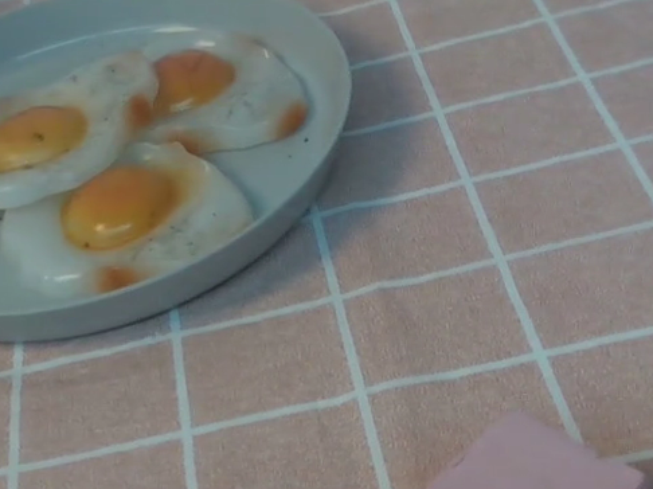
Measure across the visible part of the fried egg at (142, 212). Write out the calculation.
True span ≈ 7.1 cm
Edges: (22, 277), (220, 172)
Apparent span = √((220 - 22)² + (277 - 172)²) = 224 px
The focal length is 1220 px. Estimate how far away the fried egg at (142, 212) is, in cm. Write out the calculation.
Depth = focal length × true span / apparent span = 1220 × 7.1 / 224 = 38.7 cm
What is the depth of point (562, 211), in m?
0.359
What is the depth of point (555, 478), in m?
0.245
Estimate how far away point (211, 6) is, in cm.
46.4
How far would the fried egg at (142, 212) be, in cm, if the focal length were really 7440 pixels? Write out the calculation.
Depth = focal length × true span / apparent span = 7440 × 7.1 / 224 = 235.8 cm
